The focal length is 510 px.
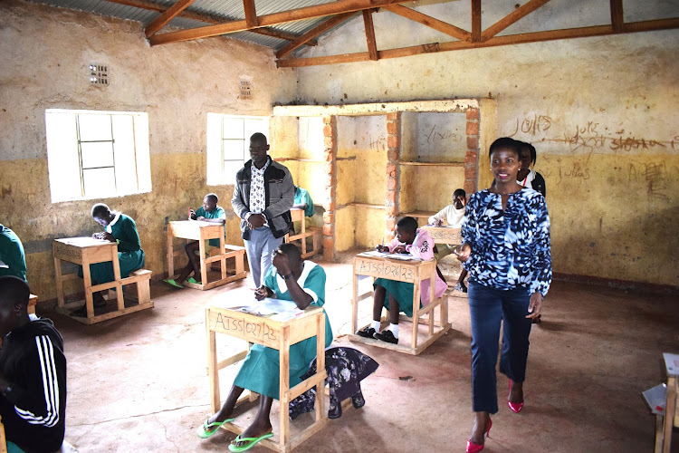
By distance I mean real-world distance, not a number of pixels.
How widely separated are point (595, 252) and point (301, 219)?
14.0 feet

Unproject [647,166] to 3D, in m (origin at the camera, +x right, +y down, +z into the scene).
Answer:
(3.78, -0.74, 6.28)

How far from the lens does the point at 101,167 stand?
632 cm

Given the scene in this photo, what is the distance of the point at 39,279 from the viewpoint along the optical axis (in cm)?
557

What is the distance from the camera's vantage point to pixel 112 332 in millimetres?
5023

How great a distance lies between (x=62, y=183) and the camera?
20.8 feet

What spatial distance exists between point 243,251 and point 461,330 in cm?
332

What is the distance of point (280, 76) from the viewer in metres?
8.45

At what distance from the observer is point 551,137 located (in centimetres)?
675

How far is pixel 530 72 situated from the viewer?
22.1ft

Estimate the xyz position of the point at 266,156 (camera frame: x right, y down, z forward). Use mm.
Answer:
(-703, -677, 4934)

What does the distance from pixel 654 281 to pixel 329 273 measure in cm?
421

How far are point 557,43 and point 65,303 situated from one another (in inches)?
266

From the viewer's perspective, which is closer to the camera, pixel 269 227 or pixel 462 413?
pixel 462 413

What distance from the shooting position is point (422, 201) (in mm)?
8648

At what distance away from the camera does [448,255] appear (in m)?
7.93

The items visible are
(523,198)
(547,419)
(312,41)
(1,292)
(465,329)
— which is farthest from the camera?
(312,41)

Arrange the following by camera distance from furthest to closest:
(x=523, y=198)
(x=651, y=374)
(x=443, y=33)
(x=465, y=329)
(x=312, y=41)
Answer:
(x=312, y=41)
(x=443, y=33)
(x=465, y=329)
(x=651, y=374)
(x=523, y=198)

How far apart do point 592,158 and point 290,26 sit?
4.69 meters

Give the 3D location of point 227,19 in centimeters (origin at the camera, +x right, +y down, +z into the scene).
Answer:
(-154, -284, 703)

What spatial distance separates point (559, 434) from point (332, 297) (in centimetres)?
335

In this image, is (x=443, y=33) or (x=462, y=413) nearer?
(x=462, y=413)

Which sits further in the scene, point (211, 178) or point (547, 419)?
point (211, 178)
